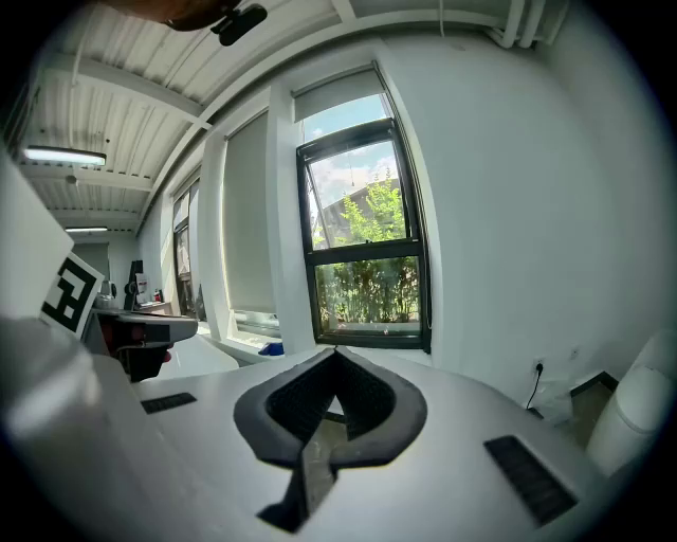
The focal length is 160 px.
**How far would I have to move to get from point (358, 210) to point (463, 357) in a straight line? Give it in inches. Round it. Answer in a sentence.**
The distance is about 41 inches.

**Distance of point (218, 304) from the lens? Give it in inches. Round it. Tell me briefly.**
Around 50 inches.

**Point (303, 197) is less than 20 inches from camera, true?**
No.

**Say the depth of point (443, 246). Give it in inches. Round it. Tell me briefly.**
Somewhere near 23 inches.

**Between point (426, 158) and point (303, 197), how far is it? Give it in inches. Round it. Tell me briefly.**
~32 inches

**How far off is point (269, 345) from point (443, 246)? Give it in inches. Round it. Answer in a sentence.**
It comes to 50 inches.

**Is point (463, 357) nearer the camera than point (269, 345), or is it the reverse? Tell me briefly.**
Point (463, 357).

**How far from the camera would you say point (426, 158) is? Give it in inches. Round it. Answer in a sentence.**
Its depth is about 22 inches.

